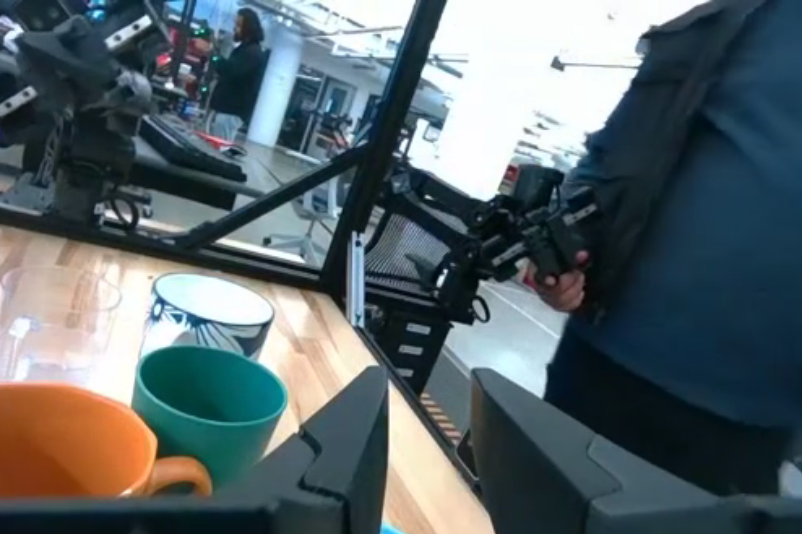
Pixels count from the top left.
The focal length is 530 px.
Question: fingertips—the orange mug distance? Round it.
Answer: 22 cm

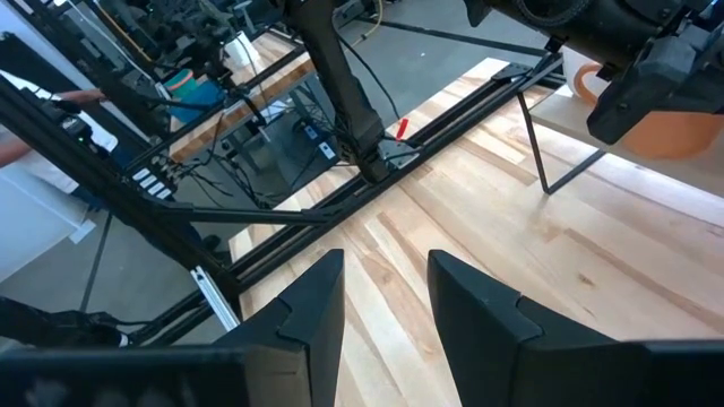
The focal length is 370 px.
Question: fingertips—the orange ceramic mug distance? Round it.
Answer: 34 cm

